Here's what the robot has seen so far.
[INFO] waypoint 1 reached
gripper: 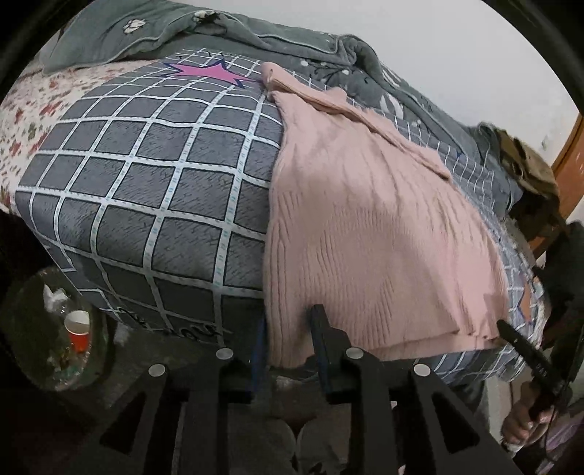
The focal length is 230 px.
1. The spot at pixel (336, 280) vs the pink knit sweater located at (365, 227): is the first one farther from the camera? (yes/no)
no
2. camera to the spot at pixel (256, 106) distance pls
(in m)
0.18 metres
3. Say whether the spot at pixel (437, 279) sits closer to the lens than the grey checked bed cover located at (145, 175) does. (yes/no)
no
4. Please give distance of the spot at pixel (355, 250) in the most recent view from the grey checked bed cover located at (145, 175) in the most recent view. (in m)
0.15 metres
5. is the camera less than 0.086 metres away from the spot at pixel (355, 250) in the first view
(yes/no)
no
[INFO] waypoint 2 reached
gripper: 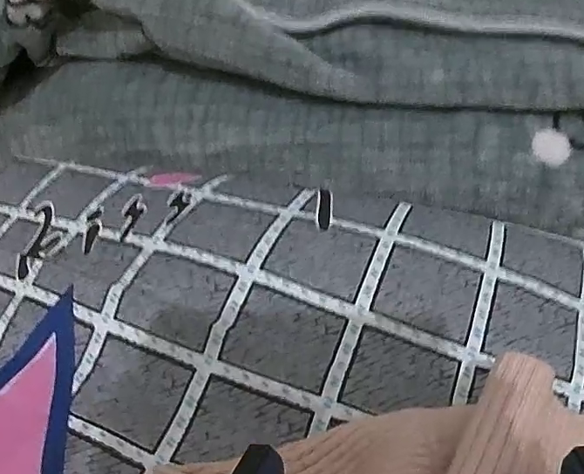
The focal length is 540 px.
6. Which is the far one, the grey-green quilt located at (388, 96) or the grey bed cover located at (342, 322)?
the grey-green quilt
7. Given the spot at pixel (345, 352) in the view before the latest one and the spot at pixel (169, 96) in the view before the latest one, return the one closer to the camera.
the spot at pixel (345, 352) in the view before the latest one
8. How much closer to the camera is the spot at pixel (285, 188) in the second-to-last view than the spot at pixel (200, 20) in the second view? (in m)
0.13 metres
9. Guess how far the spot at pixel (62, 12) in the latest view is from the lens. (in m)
0.28 metres
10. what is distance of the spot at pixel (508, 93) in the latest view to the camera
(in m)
0.24 metres
